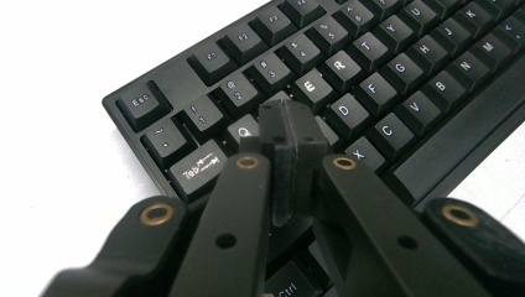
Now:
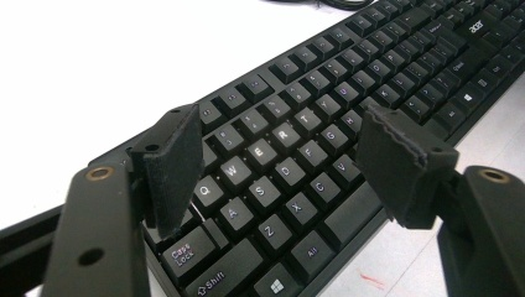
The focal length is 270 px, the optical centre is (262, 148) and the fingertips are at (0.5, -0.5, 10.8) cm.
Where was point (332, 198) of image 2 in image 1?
[403, 145]
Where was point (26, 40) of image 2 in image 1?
out of view
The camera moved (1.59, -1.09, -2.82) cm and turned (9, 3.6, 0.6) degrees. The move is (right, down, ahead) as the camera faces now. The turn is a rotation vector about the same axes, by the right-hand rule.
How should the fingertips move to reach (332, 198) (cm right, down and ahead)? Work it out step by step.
Same point in image 1: (403, 145)
Lens distortion: small
With the camera's turn undone = (403, 145) rotated by (-9, -3.6, -0.6) degrees = (384, 186)
Parallax in x = 384 - 332 = 52 px
Pixels from centre = 384 - 262 = 122 px
Depth = (focal length × move right - pixels from centre × move ahead) / parallax = (270 × 1.59 - 122 × (-2.82)) / 52 = (429.3 - (-344.04)) / 52 = 773.34 / 52 = 14.9 cm
Right of the camera = (x - centre x) × depth / focal length = (332 - 262) × 14.9 / 270 = 3.9 cm
Down from the camera = (y - centre y) × depth / focal length = (198 - 148) × 14.9 / 270 = 2.8 cm
From the fingertips = (right, down, depth) - fingertips = (3.9, 2.8, 14.9) - (0.5, -0.5, 10.8) = (3.4, 3.3, 4.1) cm
Is that point where the fingertips would close? no
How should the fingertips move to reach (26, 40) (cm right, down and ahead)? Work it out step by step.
Same point in image 1: out of view, so can't triangulate
Estimated depth ≈ 20.7 cm
Right of the camera ≈ -18.3 cm
Down from the camera ≈ -8.4 cm
From the fingertips = (right, down, depth) - fingertips = (-18.3, -8.4, 20.7) - (0.5, -0.5, 10.8) = (-18.8, -7.9, 9.9) cm
Is that point where the fingertips would close? no
